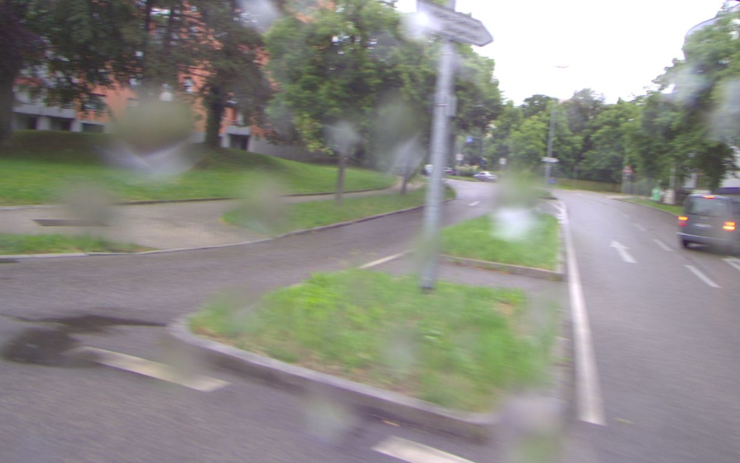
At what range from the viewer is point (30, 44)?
21.6 meters

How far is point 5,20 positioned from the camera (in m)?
21.8

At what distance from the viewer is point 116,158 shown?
2912cm

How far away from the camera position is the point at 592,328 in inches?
262

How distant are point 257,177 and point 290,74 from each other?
11.4m

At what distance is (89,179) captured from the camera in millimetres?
19710

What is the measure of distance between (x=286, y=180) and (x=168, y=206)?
14.3 meters

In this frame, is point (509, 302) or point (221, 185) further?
point (221, 185)

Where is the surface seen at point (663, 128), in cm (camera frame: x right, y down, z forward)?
(2058, -694, 3640)

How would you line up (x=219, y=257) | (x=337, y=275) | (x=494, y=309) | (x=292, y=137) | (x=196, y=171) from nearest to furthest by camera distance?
(x=494, y=309)
(x=337, y=275)
(x=219, y=257)
(x=196, y=171)
(x=292, y=137)

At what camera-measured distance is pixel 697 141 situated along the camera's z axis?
101 ft

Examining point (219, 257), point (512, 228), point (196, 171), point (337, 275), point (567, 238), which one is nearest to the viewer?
point (337, 275)

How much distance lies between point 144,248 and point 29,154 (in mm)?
20953

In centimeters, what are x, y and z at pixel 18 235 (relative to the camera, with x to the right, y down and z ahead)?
(-614, 6, 1055)

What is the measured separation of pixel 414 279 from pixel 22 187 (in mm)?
11987

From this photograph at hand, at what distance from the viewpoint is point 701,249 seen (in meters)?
17.4

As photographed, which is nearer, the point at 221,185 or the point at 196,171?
the point at 221,185

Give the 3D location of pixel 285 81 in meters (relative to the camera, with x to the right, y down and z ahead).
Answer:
(-2.85, -4.99, 19.30)

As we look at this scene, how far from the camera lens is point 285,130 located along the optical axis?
34500 mm

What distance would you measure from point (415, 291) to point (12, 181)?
1438cm

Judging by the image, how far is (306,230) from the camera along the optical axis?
1555 centimetres

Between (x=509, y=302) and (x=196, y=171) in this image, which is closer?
(x=509, y=302)

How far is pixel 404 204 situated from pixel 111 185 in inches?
468
